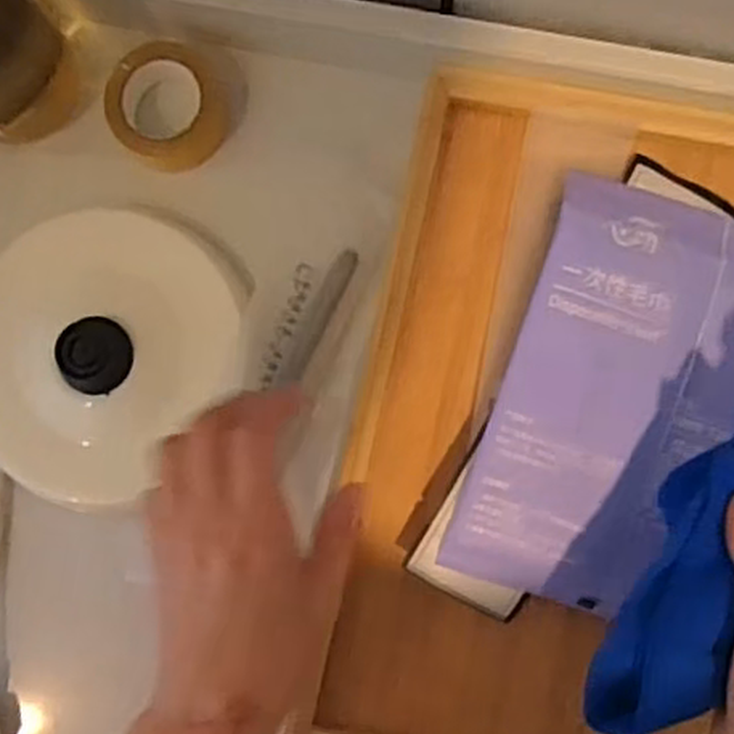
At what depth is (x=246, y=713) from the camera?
30.3cm

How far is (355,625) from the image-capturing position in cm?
42.4

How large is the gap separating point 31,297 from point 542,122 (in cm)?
26.2

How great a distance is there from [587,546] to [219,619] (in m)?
0.183

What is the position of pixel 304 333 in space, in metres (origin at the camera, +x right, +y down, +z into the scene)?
(-0.031, -0.015, 0.436)

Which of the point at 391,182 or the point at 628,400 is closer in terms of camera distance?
the point at 628,400

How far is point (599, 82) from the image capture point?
428mm

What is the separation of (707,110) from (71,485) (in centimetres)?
36.1

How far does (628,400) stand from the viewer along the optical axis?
1.343ft

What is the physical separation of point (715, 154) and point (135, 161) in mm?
278

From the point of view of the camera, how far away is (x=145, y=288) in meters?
0.451

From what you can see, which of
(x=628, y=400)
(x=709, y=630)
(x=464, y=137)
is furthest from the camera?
(x=464, y=137)

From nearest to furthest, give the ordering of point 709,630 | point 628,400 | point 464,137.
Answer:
point 709,630 < point 628,400 < point 464,137

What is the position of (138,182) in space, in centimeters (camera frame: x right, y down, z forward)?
(-11.4, -9.1, 45.7)

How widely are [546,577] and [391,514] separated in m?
0.079

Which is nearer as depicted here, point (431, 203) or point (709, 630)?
point (709, 630)

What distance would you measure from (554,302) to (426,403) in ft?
0.256

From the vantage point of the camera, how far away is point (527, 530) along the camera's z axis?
407mm

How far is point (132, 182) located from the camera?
457 millimetres

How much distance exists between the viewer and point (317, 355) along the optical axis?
440 millimetres

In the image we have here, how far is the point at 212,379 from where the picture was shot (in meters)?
0.440

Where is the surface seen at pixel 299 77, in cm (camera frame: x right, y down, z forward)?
(-3.4, -14.3, 46.7)

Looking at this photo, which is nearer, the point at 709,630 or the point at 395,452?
the point at 709,630
